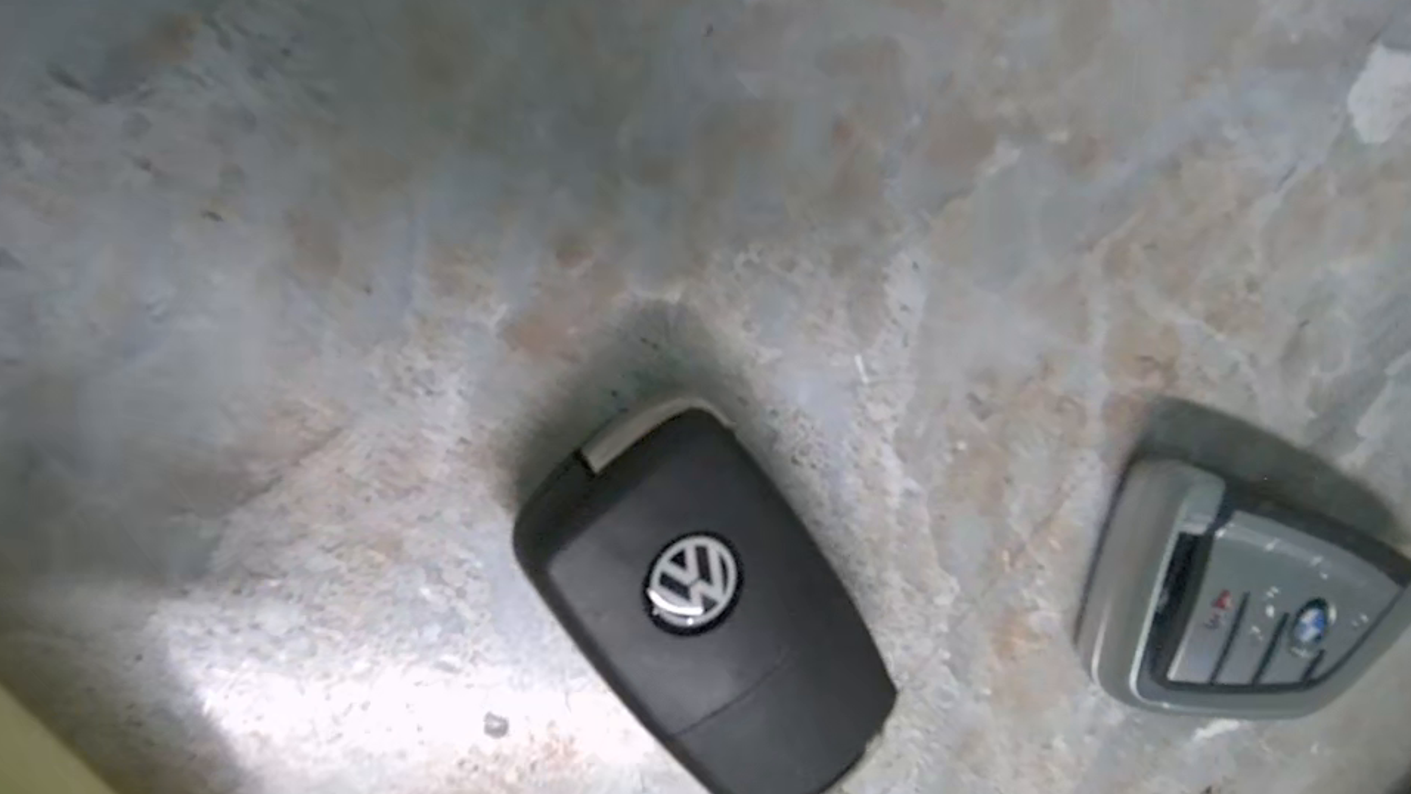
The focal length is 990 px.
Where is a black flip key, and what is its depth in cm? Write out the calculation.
Pixel: (664, 551)
Edge pixels: (613, 687), (811, 538)
Span in pixels = √((811 − 613)² + (687 − 538)²) = 248 px
Physical span ≈ 3.2 cm
Depth = focal length × physical span / span in pixels = 990 × 3.2 / 248 = 12.8 cm
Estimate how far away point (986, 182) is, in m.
0.140
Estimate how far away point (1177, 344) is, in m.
0.162
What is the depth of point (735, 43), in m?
0.123
